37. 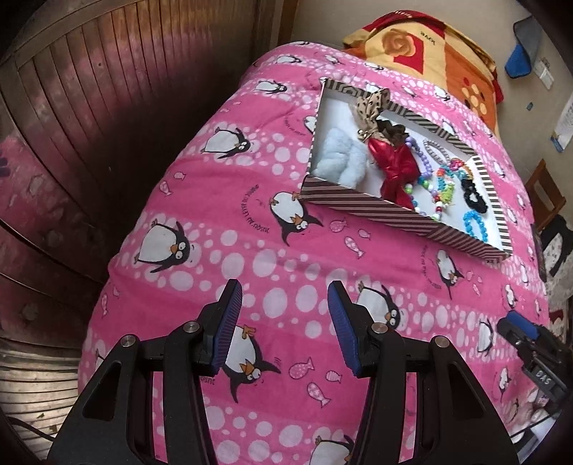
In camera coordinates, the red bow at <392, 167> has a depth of 21.3 cm.
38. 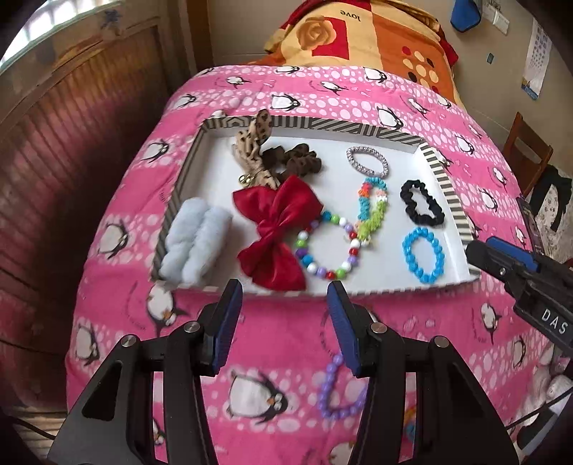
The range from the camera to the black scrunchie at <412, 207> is 22.9 cm.
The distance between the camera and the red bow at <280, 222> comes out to 19.8 cm.
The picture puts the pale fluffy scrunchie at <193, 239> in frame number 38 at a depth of 17.1 cm.
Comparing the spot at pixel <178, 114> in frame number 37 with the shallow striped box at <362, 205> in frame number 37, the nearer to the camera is the shallow striped box at <362, 205> in frame number 37.
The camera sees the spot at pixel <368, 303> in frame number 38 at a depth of 18.9 cm.
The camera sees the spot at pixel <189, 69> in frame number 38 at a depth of 51.1 cm.
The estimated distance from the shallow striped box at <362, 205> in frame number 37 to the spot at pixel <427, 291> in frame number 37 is 11.5 cm.
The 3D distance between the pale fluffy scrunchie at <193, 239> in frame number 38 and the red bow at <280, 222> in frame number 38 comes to 7.7 cm.
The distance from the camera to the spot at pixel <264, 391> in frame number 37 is 13.3 cm.
